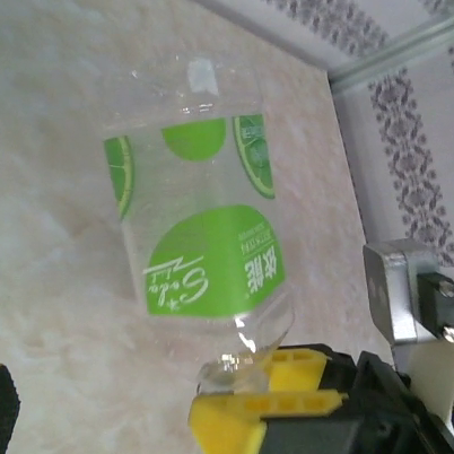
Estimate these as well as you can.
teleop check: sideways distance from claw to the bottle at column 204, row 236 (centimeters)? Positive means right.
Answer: -1.0
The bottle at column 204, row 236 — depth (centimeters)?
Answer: 15.8
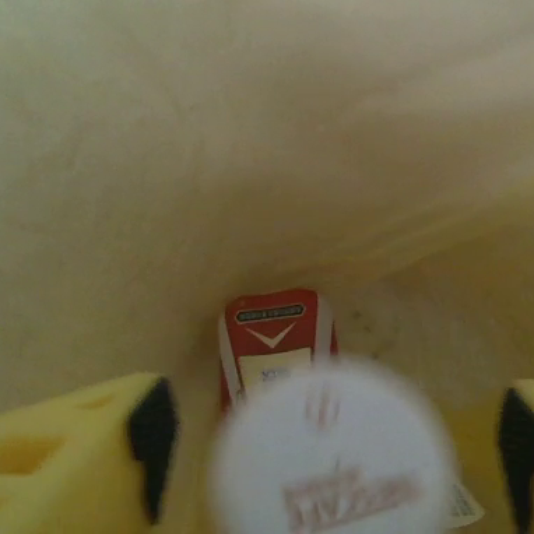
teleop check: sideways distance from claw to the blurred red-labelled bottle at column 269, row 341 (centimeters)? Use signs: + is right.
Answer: -3.6
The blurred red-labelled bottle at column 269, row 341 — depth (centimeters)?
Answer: 29.8
